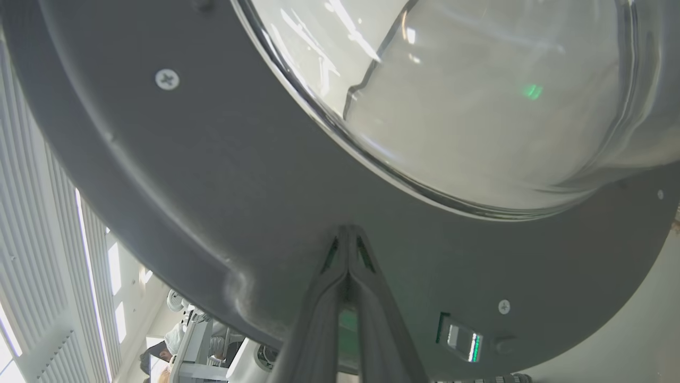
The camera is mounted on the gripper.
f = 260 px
Is the gap between the camera and point (520, 283) smaller than 8.2 cm? (yes/no)
No
What depth does the camera see point (453, 268) at? (in centimeters)
11.2 cm
From the camera, how far is point (444, 263)? (in centimeters)
11.2 cm
Distance, point (520, 283) to point (444, 263)? (in centimeters)
4.2 cm
